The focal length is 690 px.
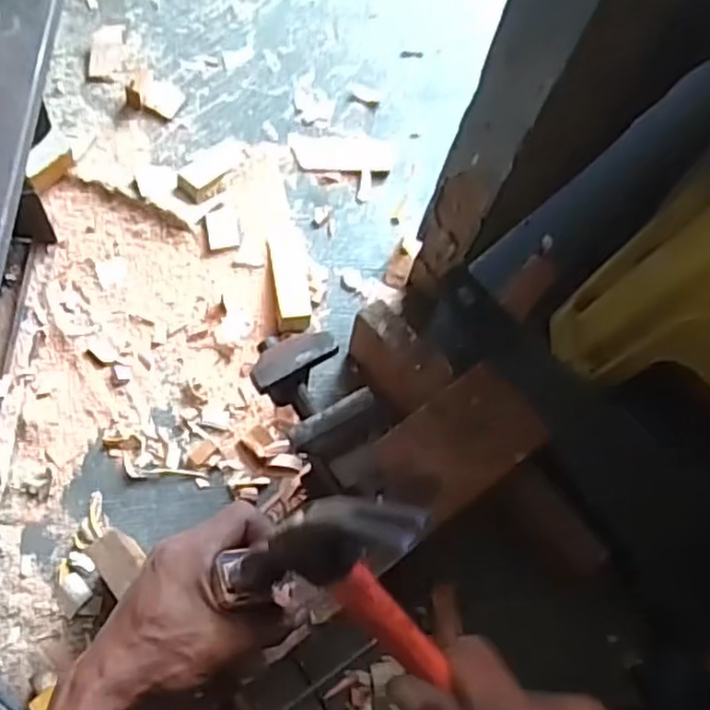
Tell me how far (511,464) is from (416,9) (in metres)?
0.53

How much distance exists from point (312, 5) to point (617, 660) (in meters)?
0.71

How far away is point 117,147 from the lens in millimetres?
723

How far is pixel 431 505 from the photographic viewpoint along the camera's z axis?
20.36 inches

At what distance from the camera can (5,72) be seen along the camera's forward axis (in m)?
0.46

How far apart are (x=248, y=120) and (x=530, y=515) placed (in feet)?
1.57

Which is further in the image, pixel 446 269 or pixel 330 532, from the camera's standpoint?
pixel 446 269

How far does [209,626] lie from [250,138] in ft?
1.78

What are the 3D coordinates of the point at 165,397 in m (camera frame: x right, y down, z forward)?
(-0.180, 0.043, 0.630)

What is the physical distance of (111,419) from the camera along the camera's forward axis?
613 mm

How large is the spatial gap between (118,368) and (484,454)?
0.34 m

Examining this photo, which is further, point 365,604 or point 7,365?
point 7,365

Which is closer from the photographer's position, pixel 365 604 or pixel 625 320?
pixel 365 604

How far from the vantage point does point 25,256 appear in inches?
25.90

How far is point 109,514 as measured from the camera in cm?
58.2

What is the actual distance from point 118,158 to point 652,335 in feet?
1.68

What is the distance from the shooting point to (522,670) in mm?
573

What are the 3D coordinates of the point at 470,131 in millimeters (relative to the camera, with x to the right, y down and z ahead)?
(71, -145, 547)

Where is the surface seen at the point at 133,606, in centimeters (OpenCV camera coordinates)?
(-12.1, 13.8, 34.4)

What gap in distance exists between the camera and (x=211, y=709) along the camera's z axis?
439mm

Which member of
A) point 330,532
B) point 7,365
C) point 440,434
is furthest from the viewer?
point 7,365

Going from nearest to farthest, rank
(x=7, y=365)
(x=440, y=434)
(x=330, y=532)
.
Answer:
(x=330, y=532) < (x=440, y=434) < (x=7, y=365)

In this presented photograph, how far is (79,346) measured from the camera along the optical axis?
63.8 cm
